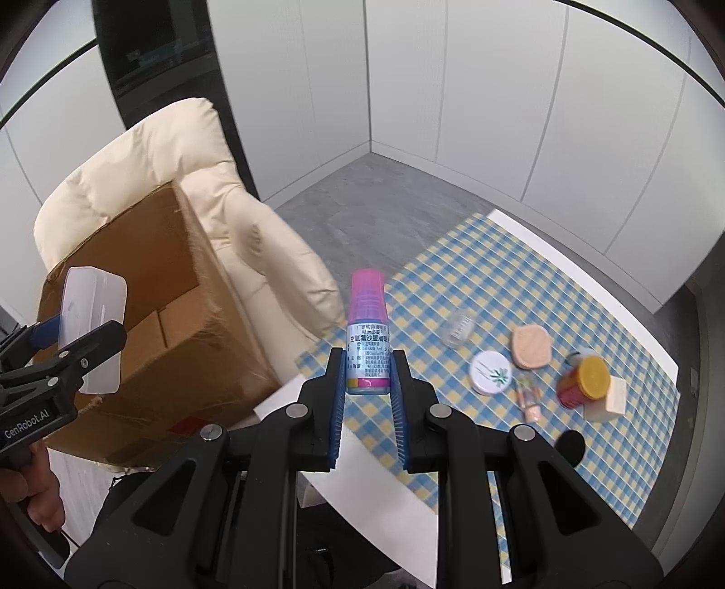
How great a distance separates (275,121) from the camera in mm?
957

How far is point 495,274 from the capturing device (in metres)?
0.404

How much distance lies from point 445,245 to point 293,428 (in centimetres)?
41.9

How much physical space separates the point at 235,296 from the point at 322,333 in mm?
132

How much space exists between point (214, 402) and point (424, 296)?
30.4 centimetres

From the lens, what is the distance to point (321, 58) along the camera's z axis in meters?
0.894

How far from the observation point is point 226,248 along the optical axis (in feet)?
1.669

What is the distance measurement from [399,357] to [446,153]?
1330mm

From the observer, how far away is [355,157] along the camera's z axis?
1.456 meters

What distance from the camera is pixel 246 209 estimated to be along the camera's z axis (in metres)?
0.415

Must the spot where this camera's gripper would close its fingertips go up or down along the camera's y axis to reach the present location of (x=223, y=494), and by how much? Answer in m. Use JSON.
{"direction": "down", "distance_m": 0.018}

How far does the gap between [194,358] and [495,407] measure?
32.5 cm

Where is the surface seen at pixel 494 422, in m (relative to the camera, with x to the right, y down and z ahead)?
(0.156, 0.163, 0.279)

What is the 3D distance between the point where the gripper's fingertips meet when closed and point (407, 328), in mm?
238

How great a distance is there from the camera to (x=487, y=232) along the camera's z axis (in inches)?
18.07

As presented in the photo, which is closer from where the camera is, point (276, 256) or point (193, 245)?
point (193, 245)

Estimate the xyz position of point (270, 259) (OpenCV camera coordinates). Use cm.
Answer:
(-13.3, -3.7, 38.2)

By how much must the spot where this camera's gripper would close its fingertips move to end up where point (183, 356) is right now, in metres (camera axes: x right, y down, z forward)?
(-0.141, 0.019, 0.050)

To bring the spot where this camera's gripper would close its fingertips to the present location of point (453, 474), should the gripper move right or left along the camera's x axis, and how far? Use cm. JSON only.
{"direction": "right", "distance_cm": 2.0}

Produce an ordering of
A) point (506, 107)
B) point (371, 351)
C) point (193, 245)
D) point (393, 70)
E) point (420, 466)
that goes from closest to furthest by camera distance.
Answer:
1. point (420, 466)
2. point (371, 351)
3. point (193, 245)
4. point (506, 107)
5. point (393, 70)

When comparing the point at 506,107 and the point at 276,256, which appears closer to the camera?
the point at 276,256

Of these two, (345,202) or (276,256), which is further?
(345,202)

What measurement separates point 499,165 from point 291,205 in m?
0.970

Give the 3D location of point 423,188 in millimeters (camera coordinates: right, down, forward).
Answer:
(289, -469, 1277)

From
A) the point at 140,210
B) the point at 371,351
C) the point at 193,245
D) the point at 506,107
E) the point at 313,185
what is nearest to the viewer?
the point at 371,351

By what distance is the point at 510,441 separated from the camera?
0.062 meters

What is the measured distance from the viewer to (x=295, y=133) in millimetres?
1072
